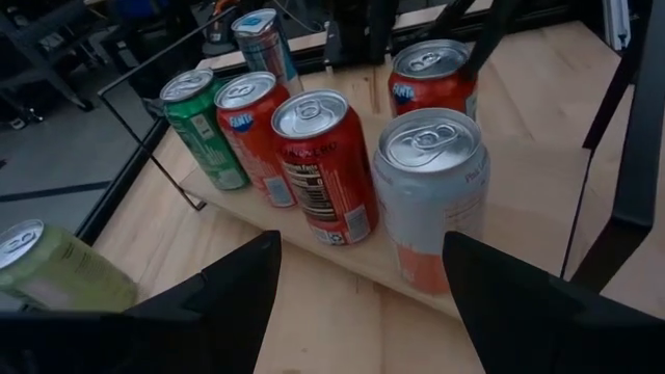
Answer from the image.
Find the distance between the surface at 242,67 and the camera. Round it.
69 cm
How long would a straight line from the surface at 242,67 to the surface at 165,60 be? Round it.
236 cm
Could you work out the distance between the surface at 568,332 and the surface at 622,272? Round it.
29 cm
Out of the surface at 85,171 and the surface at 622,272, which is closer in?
The surface at 622,272
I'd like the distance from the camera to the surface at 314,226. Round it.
28 cm
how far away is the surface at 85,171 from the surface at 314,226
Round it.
258 cm
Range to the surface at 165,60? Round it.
261 cm
